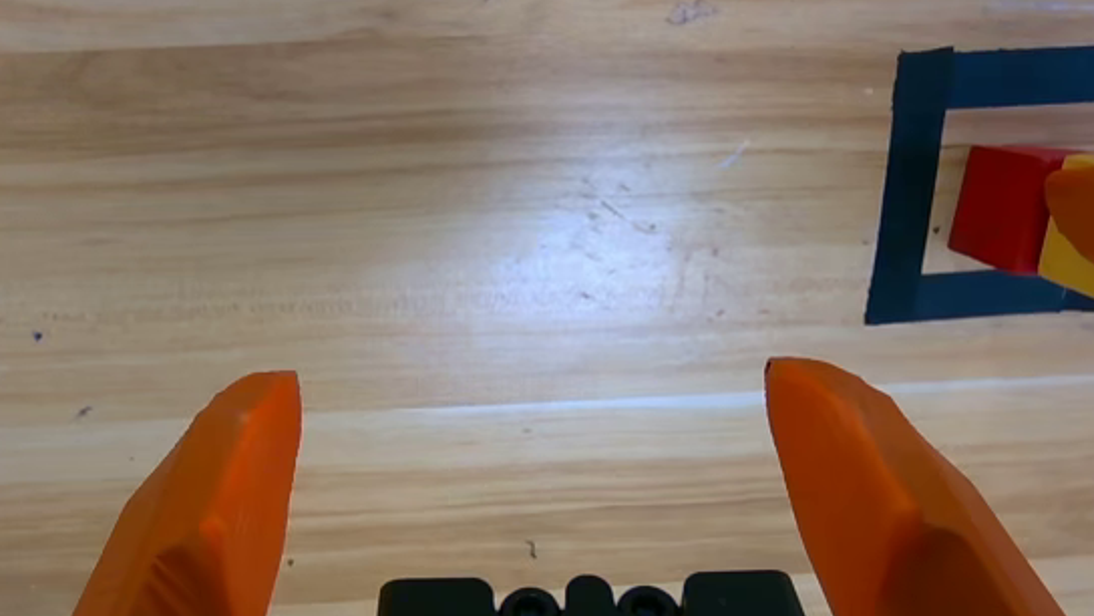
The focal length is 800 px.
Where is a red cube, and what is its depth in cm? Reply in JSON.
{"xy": [1000, 218], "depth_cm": 27.8}
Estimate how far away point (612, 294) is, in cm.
30.8
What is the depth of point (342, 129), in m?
0.283
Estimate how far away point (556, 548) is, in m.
0.346
